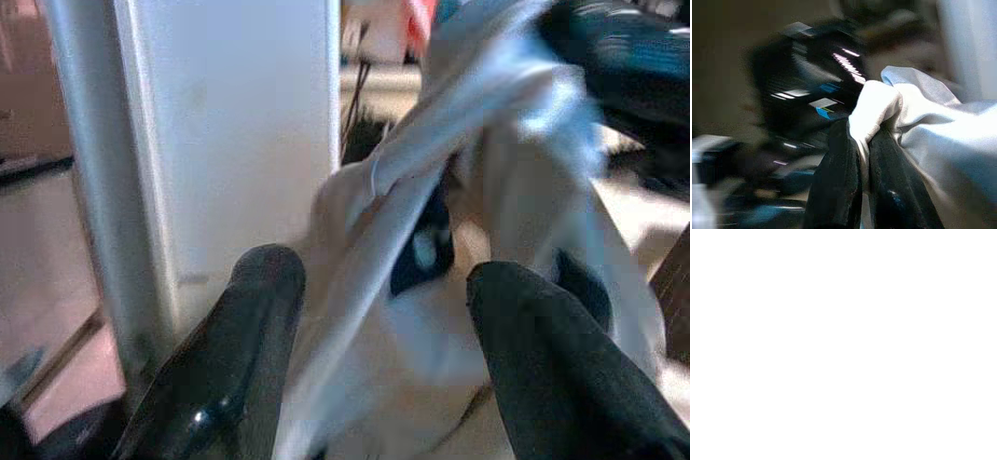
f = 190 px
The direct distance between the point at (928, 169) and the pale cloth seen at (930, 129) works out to 1.8 cm.
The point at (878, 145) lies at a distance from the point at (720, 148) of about 16.8 cm.
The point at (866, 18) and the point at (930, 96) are 87.3 cm apart.
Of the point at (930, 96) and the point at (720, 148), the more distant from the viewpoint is the point at (720, 148).
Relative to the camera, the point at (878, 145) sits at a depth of 7.4 cm.
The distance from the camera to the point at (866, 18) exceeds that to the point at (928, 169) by 78.1 cm.
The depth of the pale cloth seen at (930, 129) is 8.5 cm.
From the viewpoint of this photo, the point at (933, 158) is 8.2 cm away.
